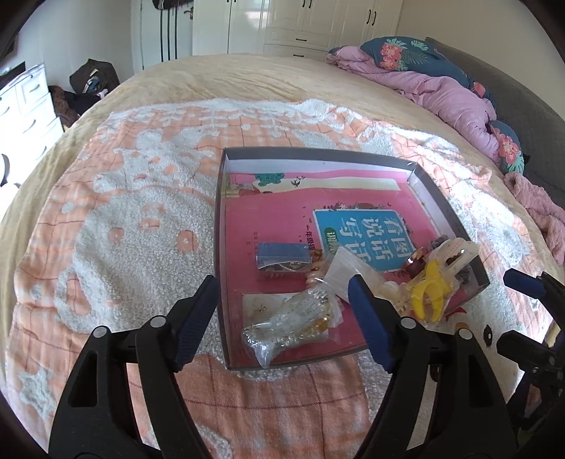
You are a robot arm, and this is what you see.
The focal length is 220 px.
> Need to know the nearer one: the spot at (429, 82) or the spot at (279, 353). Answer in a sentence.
It's the spot at (279, 353).
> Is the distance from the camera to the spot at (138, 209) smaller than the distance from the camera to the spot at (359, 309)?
No.
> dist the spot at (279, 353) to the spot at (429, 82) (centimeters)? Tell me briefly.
Close to 133.5 cm.
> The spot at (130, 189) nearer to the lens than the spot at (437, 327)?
No.
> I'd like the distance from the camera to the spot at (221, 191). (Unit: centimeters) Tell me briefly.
Around 20.6 cm.
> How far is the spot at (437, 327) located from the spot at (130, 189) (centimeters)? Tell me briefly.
About 40.0 cm, straight-line.
